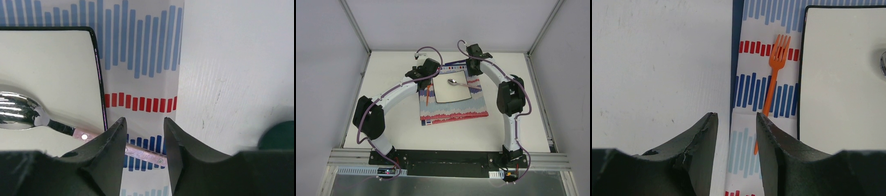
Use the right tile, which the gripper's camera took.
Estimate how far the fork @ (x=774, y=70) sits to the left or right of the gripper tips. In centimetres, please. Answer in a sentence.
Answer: I need to move sideways to line up with the fork @ (x=774, y=70), and the move is 5.4 centimetres right.
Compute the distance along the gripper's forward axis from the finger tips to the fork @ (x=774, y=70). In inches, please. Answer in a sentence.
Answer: The gripper's remaining advance to be level with the fork @ (x=774, y=70) is 4.7 inches.
